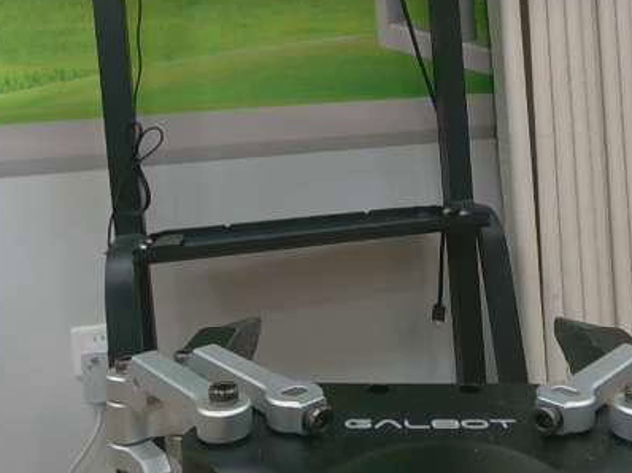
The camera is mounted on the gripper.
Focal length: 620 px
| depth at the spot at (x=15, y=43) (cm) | 100.3 |
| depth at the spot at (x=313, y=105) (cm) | 106.7 |
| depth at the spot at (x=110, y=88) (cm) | 89.5 |
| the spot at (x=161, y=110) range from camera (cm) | 104.2 |
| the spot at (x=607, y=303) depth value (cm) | 101.8 |
